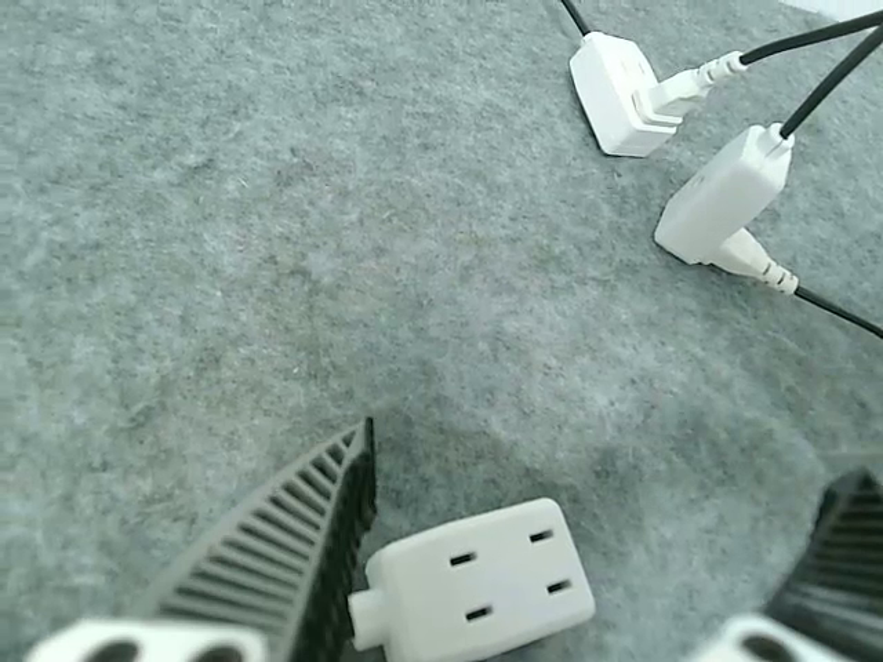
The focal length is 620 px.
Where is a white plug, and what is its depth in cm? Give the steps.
Pixel: (471, 589)
Edges: (355, 628), (577, 554)
Apparent size = sqrt((577 - 355)**2 + (628 - 554)**2) = 234 px
Physical size ~ 5.7 cm
Depth = focal length * physical size / apparent size = 620 * 5.7 / 234 = 15.1 cm
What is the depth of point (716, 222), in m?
0.23
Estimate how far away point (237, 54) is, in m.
0.23
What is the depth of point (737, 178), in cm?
21.9
